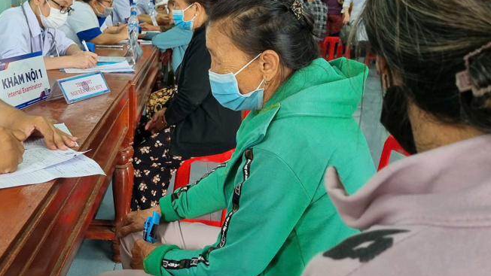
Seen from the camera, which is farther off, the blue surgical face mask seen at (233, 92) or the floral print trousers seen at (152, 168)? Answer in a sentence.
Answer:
The floral print trousers are further.
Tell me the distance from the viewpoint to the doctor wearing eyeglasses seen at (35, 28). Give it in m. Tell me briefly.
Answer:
Approximately 2.26 metres.
